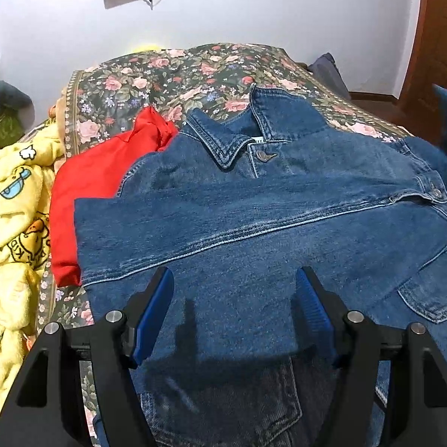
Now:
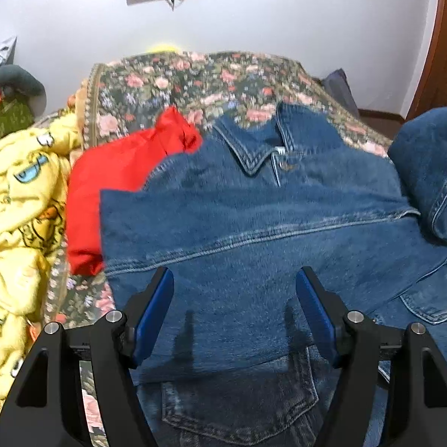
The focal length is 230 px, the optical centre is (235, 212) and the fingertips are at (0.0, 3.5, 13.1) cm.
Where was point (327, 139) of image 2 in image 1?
[309, 123]
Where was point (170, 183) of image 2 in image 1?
[142, 185]
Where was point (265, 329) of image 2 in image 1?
[239, 339]
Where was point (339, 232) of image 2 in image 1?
[323, 224]
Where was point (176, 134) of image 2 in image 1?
[150, 134]
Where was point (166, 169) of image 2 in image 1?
[137, 171]
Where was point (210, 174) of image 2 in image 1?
[181, 172]
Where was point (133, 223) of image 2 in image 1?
[106, 230]
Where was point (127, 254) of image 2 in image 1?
[101, 263]
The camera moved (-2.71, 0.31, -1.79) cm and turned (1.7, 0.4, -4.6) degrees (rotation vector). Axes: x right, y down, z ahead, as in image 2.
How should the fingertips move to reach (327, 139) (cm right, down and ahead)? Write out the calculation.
In image 1: (309, 123)
Lens distortion: too large to triangulate
Estimated depth ≈ 29.4 cm
Right of the camera ≈ 13.0 cm
Down from the camera ≈ -10.3 cm
Offset = (right, down, depth) − fingertips = (13.0, -10.3, 29.4) − (0.0, 3.5, 13.1) = (13.0, -13.8, 16.3) cm
Would the fingertips close on that exact spot? no
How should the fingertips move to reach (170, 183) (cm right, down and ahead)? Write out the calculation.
In image 1: (142, 185)
Lens distortion: too large to triangulate
Estimated depth ≈ 24.6 cm
Right of the camera ≈ -7.1 cm
Down from the camera ≈ -3.2 cm
Offset = (right, down, depth) − fingertips = (-7.1, -3.2, 24.6) − (0.0, 3.5, 13.1) = (-7.1, -6.7, 11.5) cm
Would the fingertips close on that exact spot? no
